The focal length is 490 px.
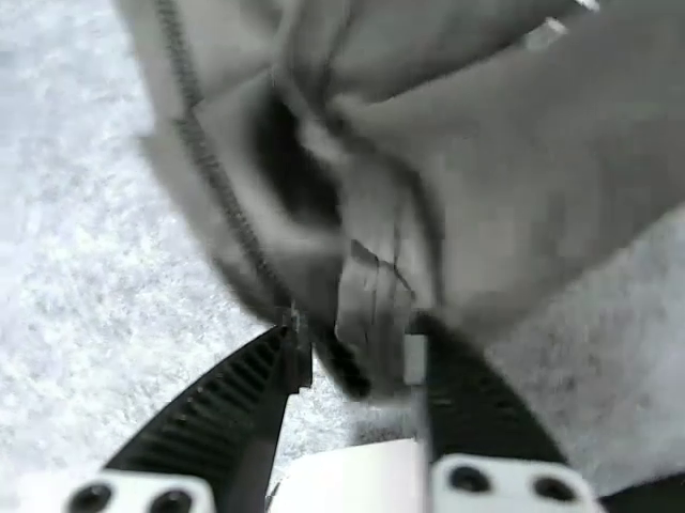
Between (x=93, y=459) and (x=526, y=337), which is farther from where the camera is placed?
(x=93, y=459)

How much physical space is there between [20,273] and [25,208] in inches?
1.04

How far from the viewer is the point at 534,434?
86 millimetres

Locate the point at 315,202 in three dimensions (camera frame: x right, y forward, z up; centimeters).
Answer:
(-0.4, 15.0, 1.5)

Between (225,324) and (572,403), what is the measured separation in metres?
0.14

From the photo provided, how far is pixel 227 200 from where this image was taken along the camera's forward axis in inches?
5.93

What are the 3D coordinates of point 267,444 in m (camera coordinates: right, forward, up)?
(-0.013, 0.101, -0.040)

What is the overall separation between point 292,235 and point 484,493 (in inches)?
3.71

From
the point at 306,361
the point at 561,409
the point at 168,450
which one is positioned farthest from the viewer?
the point at 561,409

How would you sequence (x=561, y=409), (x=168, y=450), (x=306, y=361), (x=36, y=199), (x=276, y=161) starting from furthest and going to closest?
(x=561, y=409) > (x=36, y=199) > (x=276, y=161) > (x=306, y=361) > (x=168, y=450)

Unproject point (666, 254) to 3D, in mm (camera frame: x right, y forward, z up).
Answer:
(121, 176, -2)

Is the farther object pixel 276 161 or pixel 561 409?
pixel 561 409

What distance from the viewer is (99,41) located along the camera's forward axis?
0.510 ft

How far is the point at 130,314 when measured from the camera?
191mm

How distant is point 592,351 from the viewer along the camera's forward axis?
0.19 metres

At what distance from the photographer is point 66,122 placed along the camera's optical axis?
165 millimetres

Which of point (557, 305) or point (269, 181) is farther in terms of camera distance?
point (557, 305)

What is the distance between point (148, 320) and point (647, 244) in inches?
7.38

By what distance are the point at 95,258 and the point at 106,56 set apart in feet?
0.24

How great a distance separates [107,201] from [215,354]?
71mm

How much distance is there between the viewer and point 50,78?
0.525 ft

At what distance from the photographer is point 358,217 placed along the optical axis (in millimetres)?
151

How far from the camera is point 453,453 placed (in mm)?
81
